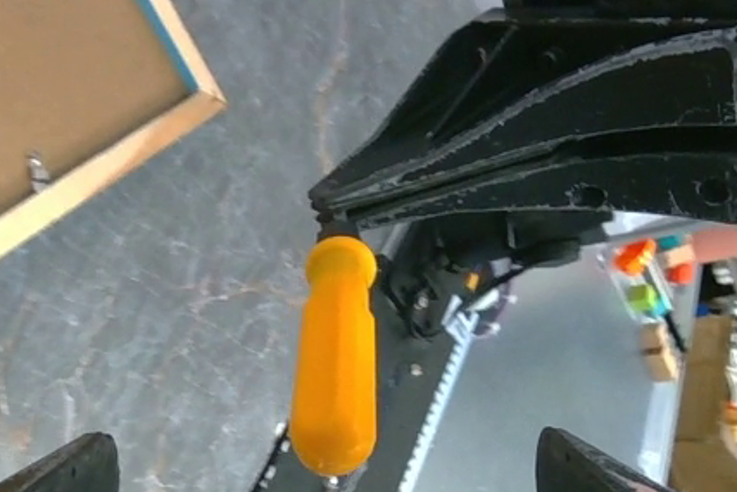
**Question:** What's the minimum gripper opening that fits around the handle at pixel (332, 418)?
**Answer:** 0.7 inches

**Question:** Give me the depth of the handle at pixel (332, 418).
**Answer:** 6.0 inches

